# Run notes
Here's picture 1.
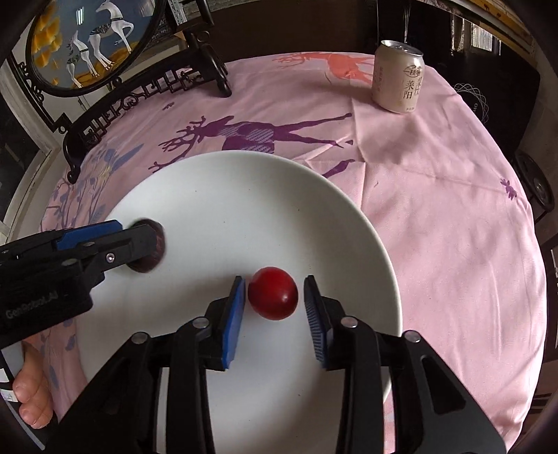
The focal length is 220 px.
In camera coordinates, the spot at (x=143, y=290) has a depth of fifteen centimetres.
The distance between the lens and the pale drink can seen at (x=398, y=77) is seventeen centimetres.
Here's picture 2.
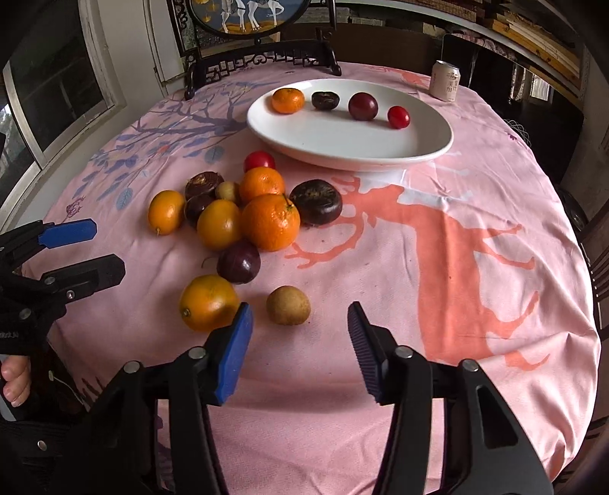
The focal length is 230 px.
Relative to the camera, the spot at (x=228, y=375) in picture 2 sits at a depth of seven centimetres.
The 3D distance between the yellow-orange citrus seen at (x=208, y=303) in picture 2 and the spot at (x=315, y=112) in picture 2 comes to twenty-nine centimetres.
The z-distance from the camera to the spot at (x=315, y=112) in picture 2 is twenty-nine centimetres.
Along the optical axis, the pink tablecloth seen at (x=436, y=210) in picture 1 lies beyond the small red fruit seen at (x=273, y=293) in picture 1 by four centimetres.
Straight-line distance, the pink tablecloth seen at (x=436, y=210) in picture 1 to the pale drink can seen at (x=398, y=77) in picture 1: sixteen centimetres.
